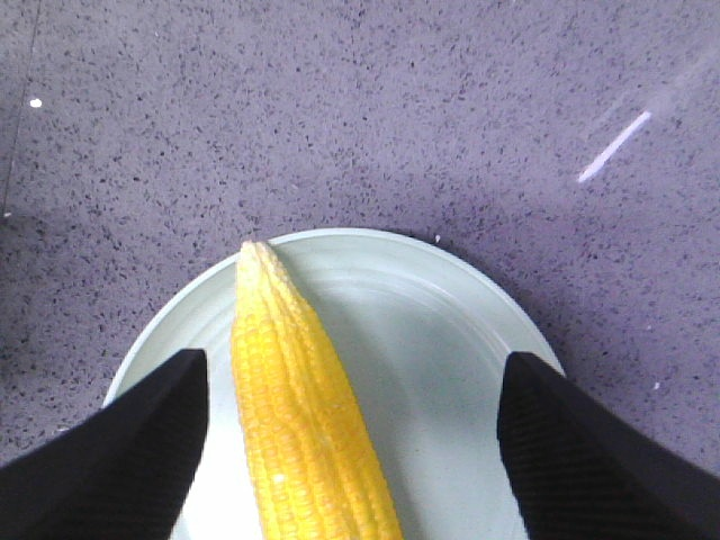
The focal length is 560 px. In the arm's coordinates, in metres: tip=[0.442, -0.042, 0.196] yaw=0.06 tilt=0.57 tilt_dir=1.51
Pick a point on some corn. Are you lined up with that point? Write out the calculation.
Corn: pixel (316, 473)
Spot straight below the gripper: (335, 381)
Gap right in the picture ≈ -0.006 m
Gap up in the picture ≈ -0.031 m
Picture right, in the arm's axes = (cos(yaw), sin(yaw)) = (cos(0.06), sin(0.06)) = (0.998, 0.060)
Picture up, in the arm's axes = (-sin(yaw), cos(yaw)) = (-0.060, 0.998)
Move = gap right × picture right + gap up × picture up = -0.006 × (0.998, 0.060) + (-0.031) × (-0.060, 0.998) = (-0.004, -0.031) m
Target = tip + move = (0.442, -0.042) + (-0.004, -0.031) = (0.438, -0.073) m
Distance to move = √((-0.004)² + (-0.031)²) = 0.031 m
Lined up (within 0.02 m)? 0.031 ≥ 0.02, so no
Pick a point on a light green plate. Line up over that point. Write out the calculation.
Light green plate: pixel (423, 331)
Spot straight below the gripper: (335, 381)
Gap right in the picture ≈ 0.039 m
Gap up in the picture ≈ 0.022 m
Picture right, in the arm's axes = (cos(yaw), sin(yaw)) = (cos(0.06), sin(0.06)) = (0.998, 0.060)
Picture up, in the arm's axes = (-sin(yaw), cos(yaw)) = (-0.060, 0.998)
Move = gap right × picture right + gap up × picture up = 0.039 × (0.998, 0.060) + 0.022 × (-0.060, 0.998) = (0.038, 0.024) m
Target = tip + move = (0.442, -0.042) + (0.038, 0.024) = (0.480, -0.018) m
Distance to move = √(0.038² + 0.024²) = 0.045 m
Lined up before moving (within 0.02 m)? 0.045 ≥ 0.02, so no
